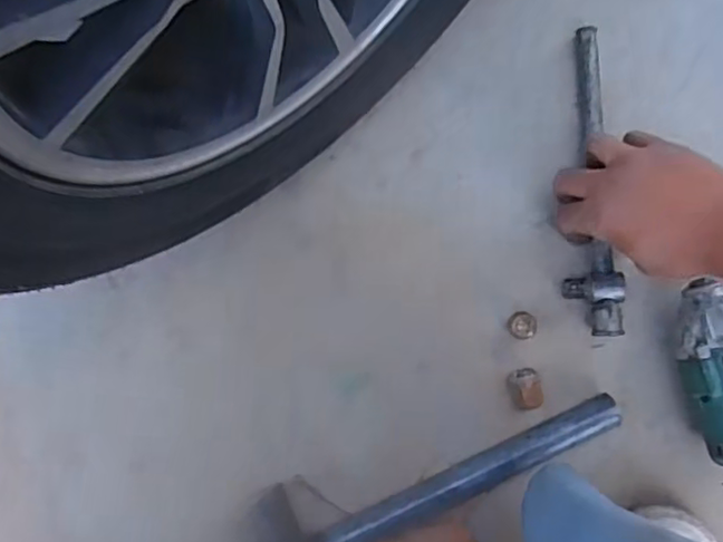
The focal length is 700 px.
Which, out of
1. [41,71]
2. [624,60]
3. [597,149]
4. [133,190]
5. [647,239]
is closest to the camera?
[41,71]

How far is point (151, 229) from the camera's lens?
1.319 ft

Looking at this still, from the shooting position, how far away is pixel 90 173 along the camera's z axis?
33.6cm

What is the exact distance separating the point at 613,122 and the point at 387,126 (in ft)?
0.57

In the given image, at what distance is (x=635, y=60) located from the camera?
0.54 metres

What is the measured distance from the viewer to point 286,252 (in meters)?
0.57

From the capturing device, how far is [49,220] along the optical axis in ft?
1.07

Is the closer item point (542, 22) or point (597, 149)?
point (597, 149)

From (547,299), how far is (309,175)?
214mm

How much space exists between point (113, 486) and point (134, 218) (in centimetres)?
29.8

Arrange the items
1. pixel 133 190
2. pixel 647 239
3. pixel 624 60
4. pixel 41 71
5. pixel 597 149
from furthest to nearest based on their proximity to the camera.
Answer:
1. pixel 624 60
2. pixel 597 149
3. pixel 647 239
4. pixel 133 190
5. pixel 41 71

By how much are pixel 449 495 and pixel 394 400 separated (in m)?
0.08

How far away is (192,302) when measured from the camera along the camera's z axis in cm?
58.2

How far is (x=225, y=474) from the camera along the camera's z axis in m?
0.57

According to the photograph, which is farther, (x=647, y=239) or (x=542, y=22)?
(x=542, y=22)

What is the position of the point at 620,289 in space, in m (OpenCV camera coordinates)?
(0.192, 0.014, 0.517)

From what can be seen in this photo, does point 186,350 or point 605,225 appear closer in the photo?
point 605,225

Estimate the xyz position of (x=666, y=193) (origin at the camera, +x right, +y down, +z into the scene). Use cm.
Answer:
(18.9, -4.8, 43.3)

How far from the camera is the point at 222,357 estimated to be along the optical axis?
1.894ft

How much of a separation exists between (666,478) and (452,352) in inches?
7.29

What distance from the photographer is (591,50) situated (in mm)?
536

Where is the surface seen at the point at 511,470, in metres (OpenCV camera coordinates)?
(0.110, 0.147, 0.515)

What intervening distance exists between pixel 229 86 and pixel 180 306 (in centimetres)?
23.8
